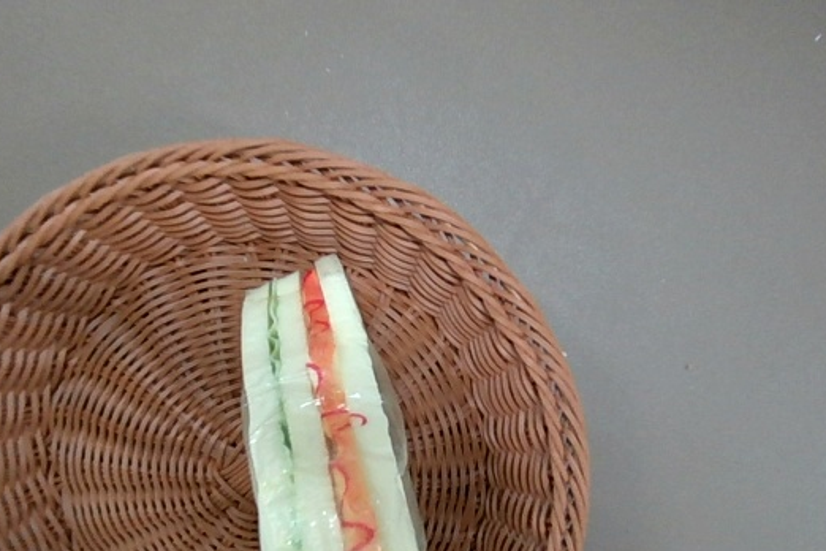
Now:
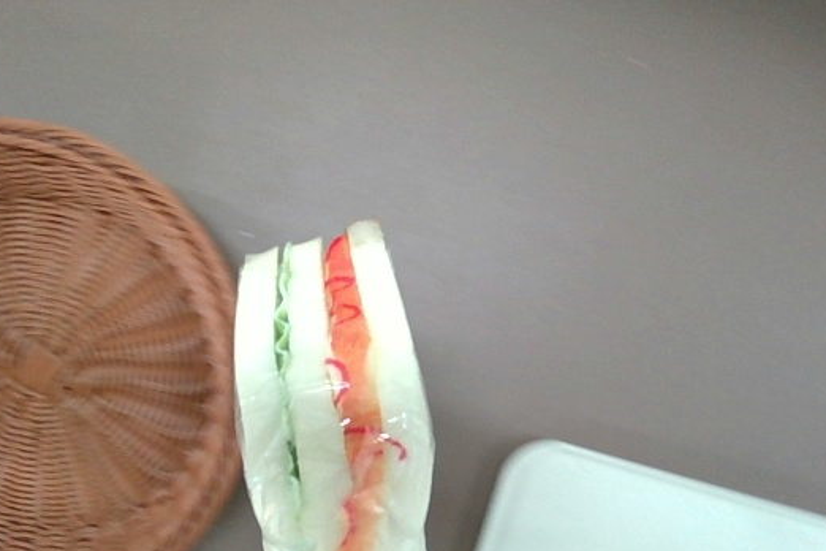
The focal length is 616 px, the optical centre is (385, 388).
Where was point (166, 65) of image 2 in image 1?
[521, 112]
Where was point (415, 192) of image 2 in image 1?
[790, 350]
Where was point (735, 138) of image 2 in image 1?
out of view
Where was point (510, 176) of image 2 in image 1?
out of view
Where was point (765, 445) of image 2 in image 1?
out of view
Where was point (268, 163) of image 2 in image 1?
[616, 271]
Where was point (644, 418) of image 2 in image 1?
out of view
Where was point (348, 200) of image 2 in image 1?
[704, 341]
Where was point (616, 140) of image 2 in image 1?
out of view
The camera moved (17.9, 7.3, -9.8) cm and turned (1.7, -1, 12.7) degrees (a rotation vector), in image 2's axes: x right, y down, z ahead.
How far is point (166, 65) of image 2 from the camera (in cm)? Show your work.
Match in image 1: (521, 112)
Lens distortion: small
Without the rotation = (521, 112) rotated by (-1.7, 1, -12.7) degrees = (469, 109)
Disparity in x = 469 − 166 = 303 px
Pixels from centre = 469 − 385 = 84 px
Depth = (focal length × move right − pixels from centre × move ahead) ÷ disparity = (616 × 17.9 − 84 × (-9.8)) ÷ 303 = (11026.4 − (-823.2)) ÷ 303 = 11849.6 ÷ 303 = 39.1 cm
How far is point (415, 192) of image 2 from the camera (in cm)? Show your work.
Match in image 1: (790, 350)
Lens distortion: small
Without the rotation = (790, 350) rotated by (-1.7, 1, -12.7) degrees = (788, 278)
Disparity in x = 788 − 415 = 373 px
Pixels from centre = 788 − 385 = 403 px
Depth = (focal length × move right − pixels from centre × move ahead) ÷ disparity = (616 × 17.9 − 403 × (-9.8)) ÷ 373 = (11026.4 − (-3949.4)) ÷ 373 = 14975.8 ÷ 373 = 40.1 cm
